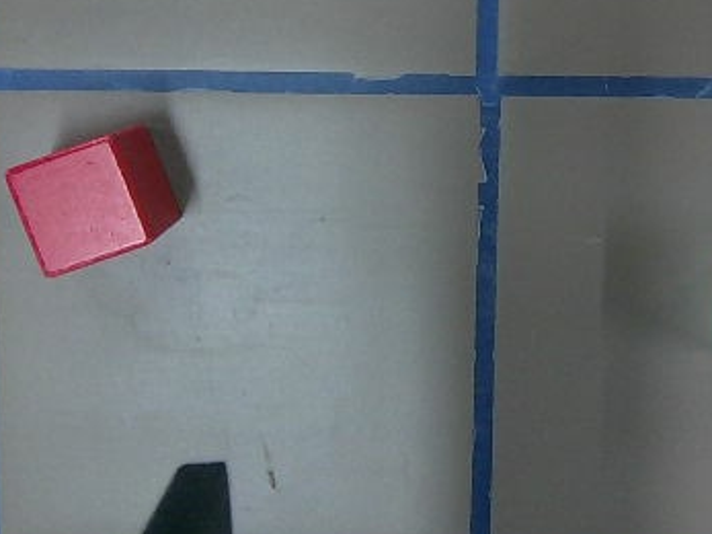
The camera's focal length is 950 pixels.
Q1. Distance of the red block at [97, 200] from the gripper fingertips? [centimeters] Digits only.
A1. 28.8

